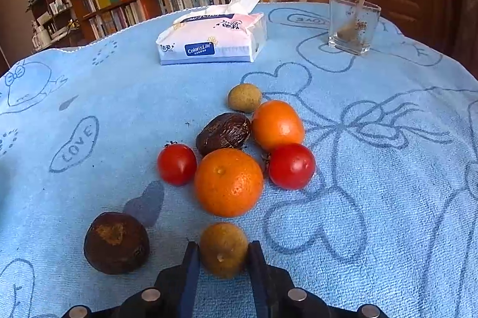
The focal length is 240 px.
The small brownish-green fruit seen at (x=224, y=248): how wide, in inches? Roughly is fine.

about 1in

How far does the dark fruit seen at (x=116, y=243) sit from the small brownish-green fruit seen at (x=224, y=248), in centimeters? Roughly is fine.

about 6cm

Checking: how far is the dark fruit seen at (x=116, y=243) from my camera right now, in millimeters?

about 123mm

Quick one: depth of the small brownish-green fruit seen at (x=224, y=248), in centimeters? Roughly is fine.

about 11cm

